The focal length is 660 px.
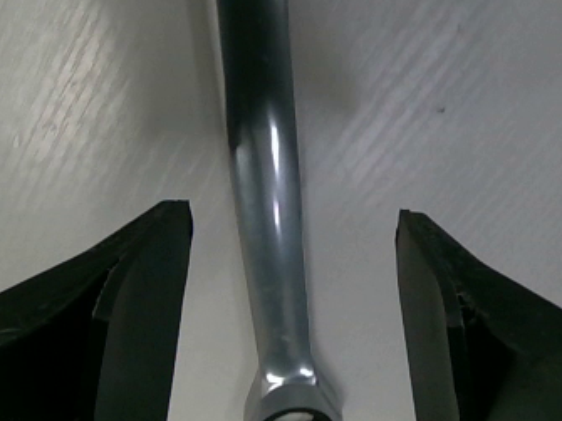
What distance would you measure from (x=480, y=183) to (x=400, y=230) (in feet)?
0.205

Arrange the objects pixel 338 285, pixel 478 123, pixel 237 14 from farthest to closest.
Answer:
pixel 338 285 → pixel 478 123 → pixel 237 14

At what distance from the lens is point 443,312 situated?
8.6 centimetres

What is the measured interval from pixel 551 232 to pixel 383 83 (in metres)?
0.076

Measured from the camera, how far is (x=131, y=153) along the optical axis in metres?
0.171

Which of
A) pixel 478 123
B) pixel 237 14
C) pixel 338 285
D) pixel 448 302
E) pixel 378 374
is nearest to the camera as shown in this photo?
pixel 448 302

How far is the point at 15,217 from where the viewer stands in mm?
179

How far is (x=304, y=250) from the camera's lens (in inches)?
7.61

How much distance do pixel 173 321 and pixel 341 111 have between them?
0.227 feet

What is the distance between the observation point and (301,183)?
18.0cm

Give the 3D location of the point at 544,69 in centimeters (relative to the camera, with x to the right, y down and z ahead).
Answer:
(6.9, -3.7, 16.7)

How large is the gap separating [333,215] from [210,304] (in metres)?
0.047

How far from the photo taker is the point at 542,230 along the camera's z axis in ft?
0.648

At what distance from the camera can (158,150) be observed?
17.1 centimetres

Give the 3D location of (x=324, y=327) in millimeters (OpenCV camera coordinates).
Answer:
(14, 37, 211)

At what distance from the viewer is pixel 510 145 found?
17.9cm

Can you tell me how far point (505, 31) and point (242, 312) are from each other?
11.1 cm

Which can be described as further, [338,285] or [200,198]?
[338,285]

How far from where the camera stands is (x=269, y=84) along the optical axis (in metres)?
0.154

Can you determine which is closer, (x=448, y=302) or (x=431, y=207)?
(x=448, y=302)

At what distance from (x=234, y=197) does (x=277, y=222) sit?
1.5cm

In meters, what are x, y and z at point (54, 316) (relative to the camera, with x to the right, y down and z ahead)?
(-0.028, 0.013, 0.084)

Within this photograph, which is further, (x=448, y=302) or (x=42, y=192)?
(x=42, y=192)
